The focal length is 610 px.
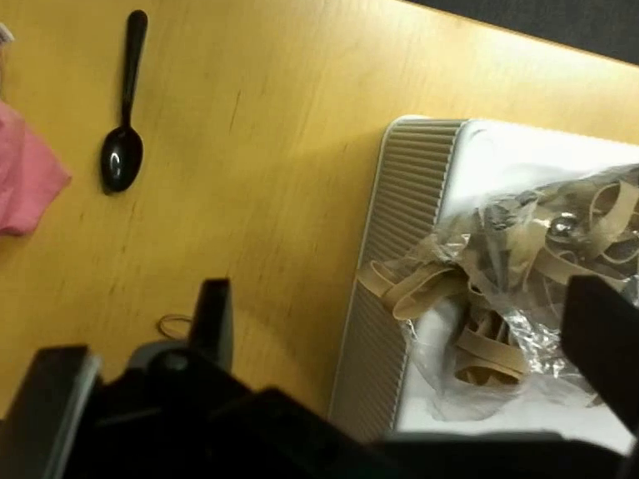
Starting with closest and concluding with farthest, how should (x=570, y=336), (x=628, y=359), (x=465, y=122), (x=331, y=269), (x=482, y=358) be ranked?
1. (x=628, y=359)
2. (x=570, y=336)
3. (x=482, y=358)
4. (x=465, y=122)
5. (x=331, y=269)

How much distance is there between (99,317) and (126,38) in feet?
0.814

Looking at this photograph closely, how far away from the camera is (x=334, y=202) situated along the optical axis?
562 millimetres

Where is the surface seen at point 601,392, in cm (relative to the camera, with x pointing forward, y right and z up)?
(14.1, 6.3, -3.4)

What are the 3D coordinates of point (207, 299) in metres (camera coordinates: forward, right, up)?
(0.140, -0.026, -0.014)

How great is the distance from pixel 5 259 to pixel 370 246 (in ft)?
1.071

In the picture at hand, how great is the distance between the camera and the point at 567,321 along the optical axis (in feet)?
0.522

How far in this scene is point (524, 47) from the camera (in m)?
0.562

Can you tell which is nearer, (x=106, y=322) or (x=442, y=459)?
(x=442, y=459)

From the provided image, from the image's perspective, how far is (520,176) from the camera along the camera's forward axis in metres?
0.415

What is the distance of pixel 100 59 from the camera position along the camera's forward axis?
520mm

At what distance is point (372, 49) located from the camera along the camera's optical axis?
1.797 ft

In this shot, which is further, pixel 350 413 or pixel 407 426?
pixel 350 413

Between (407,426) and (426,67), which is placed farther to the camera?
(426,67)

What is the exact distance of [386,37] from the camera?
548 mm

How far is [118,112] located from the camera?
527 mm

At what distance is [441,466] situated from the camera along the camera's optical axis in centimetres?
9.5

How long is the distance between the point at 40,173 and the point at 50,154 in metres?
0.019

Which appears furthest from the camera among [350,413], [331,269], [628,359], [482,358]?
[331,269]

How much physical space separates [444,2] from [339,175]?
3.037 feet

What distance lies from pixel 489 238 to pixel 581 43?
3.915 feet

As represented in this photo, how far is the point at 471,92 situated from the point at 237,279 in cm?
27.4

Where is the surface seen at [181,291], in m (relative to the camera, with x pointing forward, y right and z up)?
(0.552, -0.126, -0.048)
